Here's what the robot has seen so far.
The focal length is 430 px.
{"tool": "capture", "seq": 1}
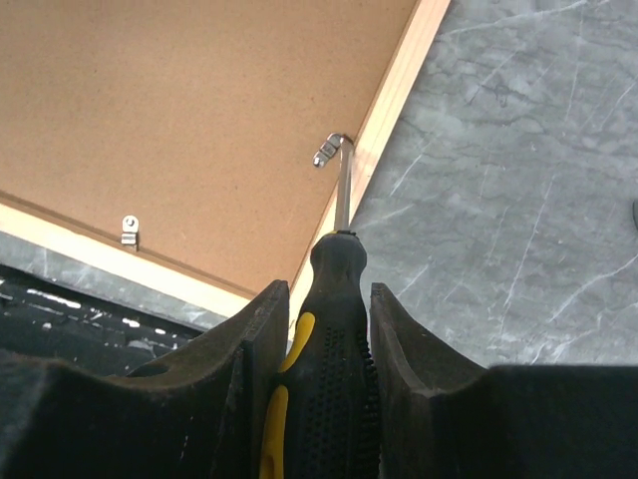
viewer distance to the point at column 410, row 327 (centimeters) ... 10.1
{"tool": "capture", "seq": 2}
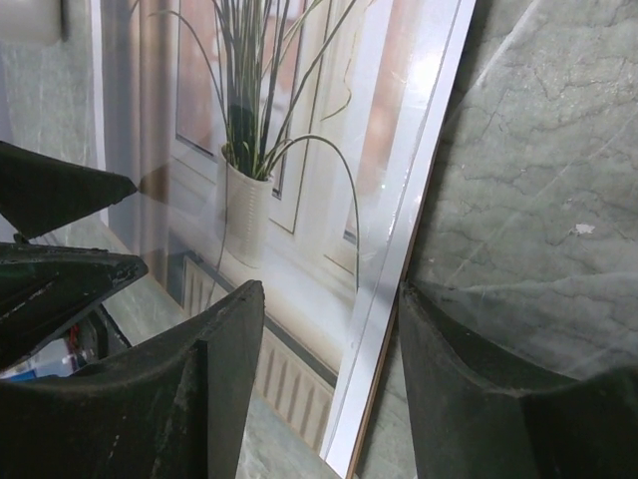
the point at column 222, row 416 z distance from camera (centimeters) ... 9.9
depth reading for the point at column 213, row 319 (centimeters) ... 10.8
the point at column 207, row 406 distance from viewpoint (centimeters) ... 8.9
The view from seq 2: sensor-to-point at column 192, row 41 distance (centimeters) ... 22.1
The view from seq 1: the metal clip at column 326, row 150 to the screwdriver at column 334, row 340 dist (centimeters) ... 15.2
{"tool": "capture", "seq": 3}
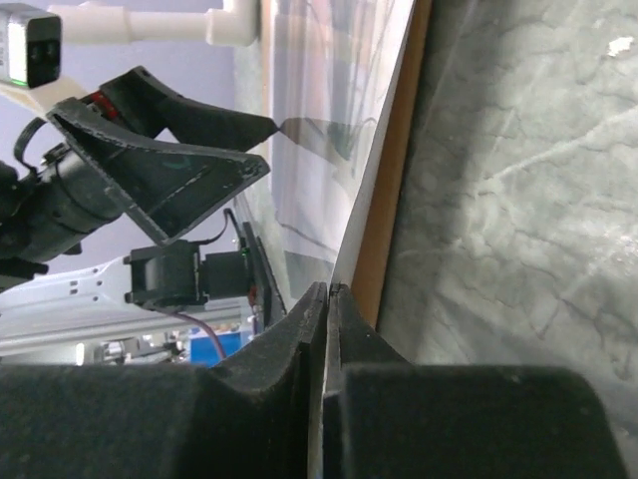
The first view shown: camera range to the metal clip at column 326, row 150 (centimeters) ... 24.6
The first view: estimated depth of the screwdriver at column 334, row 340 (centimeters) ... 11.6
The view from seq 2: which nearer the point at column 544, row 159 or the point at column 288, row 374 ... point at column 544, row 159
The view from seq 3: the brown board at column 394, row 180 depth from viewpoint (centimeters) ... 15.8
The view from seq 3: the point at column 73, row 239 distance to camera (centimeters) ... 34.1
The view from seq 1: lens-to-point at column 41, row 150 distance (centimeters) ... 24.6
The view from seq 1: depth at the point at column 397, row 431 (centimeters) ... 7.7
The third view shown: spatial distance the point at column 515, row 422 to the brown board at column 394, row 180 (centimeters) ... 13.3
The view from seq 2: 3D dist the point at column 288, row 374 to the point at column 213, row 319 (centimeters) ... 11.1
